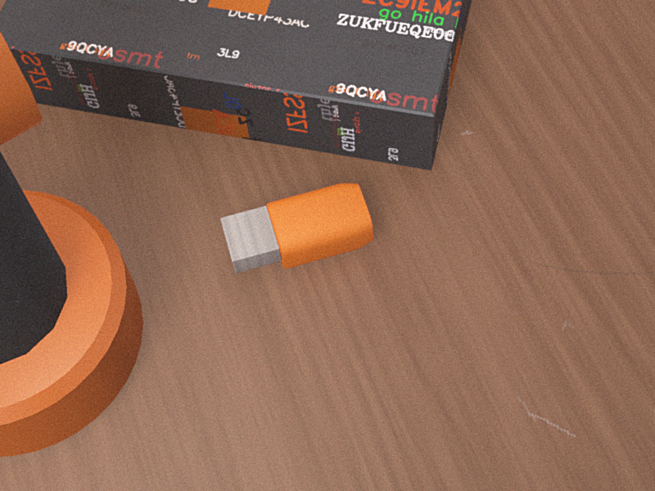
Tell me the distance between the camera and the plug at 300,228. Use centimeters. Roughly is fine. Number only.
38

need distance the spot at pixel 453,302 to the plug at 300,228
Use centimeters. Roughly is fine. Number only.
6

What's the depth to the spot at pixel 430,109 (centimeters)? Roughly is fine. Number only.
38

Estimate the distance from the camera to the spot at pixel 517,385. Use centimeters. Roughly is fine. Number only.
36

Distance of the spot at pixel 60,246 from the lens (centimeters)? Roughly is fine. Number only.
36

